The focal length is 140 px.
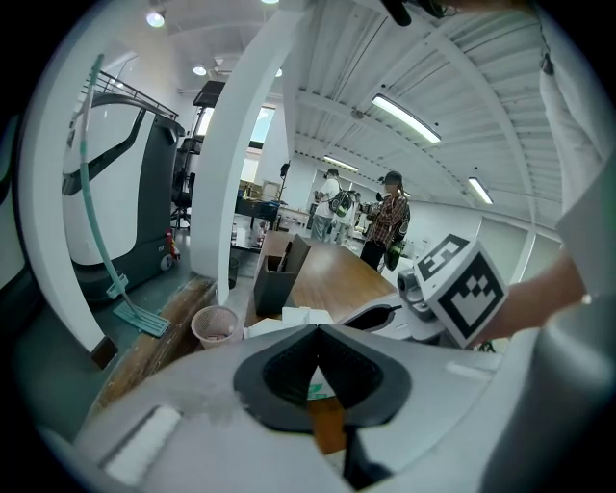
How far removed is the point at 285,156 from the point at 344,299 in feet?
18.802

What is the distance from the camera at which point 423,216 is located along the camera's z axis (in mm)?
4195

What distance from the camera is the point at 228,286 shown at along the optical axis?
1.223m

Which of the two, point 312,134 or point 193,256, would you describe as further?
point 312,134

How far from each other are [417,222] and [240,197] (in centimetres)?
535.9

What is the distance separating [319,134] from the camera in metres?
3.135

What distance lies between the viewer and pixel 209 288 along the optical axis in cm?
85.3

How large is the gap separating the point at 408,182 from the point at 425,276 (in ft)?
17.534

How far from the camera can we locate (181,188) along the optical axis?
1263 mm

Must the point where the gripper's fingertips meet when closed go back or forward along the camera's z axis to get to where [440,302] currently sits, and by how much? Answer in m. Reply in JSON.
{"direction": "back", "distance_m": 0.029}

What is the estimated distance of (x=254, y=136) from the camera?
4.724 meters

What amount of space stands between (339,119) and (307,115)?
2.269 ft

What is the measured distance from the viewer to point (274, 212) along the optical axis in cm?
138.2

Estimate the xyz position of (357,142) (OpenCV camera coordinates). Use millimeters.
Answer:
(1111, -2574, 2928)

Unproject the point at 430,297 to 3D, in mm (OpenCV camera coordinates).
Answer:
(86, 34, 85)

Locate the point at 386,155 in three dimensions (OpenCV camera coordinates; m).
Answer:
(1.883, -2.356, 3.030)

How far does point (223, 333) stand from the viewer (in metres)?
0.809

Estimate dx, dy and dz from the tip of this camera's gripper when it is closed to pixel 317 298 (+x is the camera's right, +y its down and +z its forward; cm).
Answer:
(0.9, 8.3, 28.8)

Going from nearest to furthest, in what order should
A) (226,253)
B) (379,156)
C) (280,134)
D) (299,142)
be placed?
(226,253)
(379,156)
(299,142)
(280,134)

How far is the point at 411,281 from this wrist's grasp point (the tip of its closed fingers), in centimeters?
10.5

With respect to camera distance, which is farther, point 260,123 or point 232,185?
point 260,123

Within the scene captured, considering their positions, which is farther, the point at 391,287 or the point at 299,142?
the point at 299,142

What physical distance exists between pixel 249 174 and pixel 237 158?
5.411 metres

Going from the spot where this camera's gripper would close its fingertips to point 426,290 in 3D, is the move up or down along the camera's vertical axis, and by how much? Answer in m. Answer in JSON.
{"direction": "up", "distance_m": 0.021}

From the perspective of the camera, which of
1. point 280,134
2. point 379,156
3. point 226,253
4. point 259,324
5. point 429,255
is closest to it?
point 429,255

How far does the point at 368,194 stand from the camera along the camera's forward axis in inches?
181.63

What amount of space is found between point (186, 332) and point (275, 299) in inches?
29.31
